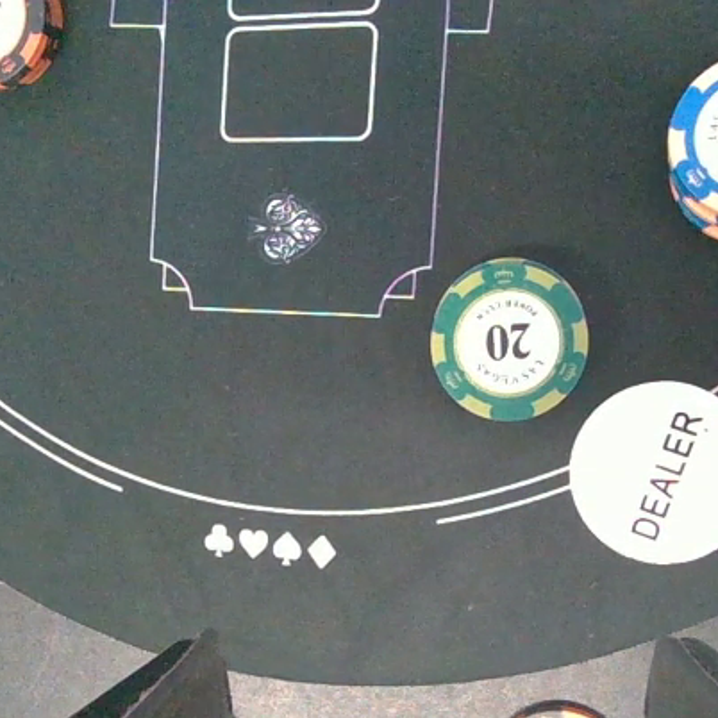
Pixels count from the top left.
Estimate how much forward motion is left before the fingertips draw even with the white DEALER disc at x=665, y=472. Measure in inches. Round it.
approx. 3 inches
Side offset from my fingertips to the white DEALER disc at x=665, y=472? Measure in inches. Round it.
right: 2 inches
